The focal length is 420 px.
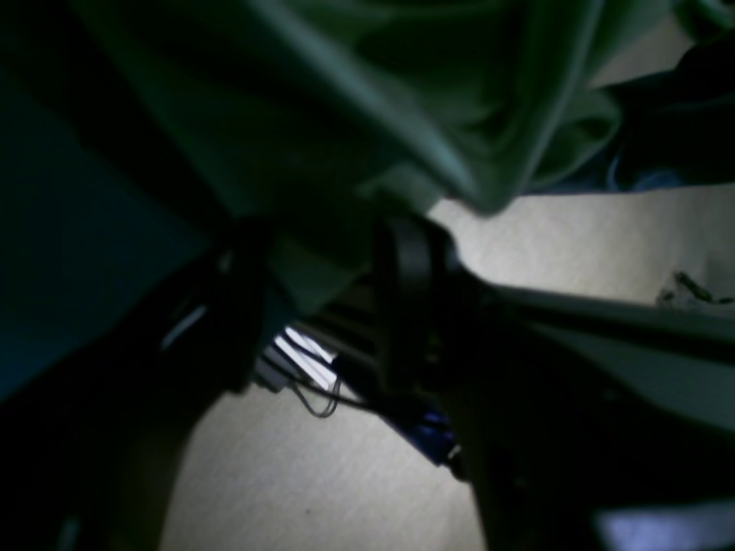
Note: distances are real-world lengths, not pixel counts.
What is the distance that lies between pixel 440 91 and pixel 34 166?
116 mm

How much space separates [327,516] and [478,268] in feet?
2.56

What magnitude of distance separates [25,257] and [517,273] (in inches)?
52.67

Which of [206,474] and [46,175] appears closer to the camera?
[46,175]

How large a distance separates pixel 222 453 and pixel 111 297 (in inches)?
35.12

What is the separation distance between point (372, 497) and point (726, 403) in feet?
3.62

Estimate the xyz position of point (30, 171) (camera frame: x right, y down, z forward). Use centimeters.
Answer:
(-8.1, -2.5, 9.3)

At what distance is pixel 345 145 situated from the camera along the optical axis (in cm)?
11.8

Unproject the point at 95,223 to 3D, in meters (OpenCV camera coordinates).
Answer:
(-0.070, -0.013, 0.101)

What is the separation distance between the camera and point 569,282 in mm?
1445

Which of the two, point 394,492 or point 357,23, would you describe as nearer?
point 357,23

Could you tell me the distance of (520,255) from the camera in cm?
131.5

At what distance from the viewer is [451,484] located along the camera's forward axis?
4.052 ft

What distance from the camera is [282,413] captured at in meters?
0.93

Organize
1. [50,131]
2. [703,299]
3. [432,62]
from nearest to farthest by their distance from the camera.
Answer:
[50,131], [432,62], [703,299]

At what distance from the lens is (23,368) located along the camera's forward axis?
0.319ft

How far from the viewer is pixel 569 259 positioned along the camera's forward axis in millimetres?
1433

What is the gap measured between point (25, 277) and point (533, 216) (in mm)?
1377

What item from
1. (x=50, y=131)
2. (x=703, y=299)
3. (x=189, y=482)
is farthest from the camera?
(x=703, y=299)

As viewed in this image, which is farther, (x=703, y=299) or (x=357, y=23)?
(x=703, y=299)

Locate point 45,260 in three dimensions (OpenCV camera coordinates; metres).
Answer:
(-0.080, -0.004, 0.097)

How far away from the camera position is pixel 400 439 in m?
1.12

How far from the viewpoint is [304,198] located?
0.12 meters
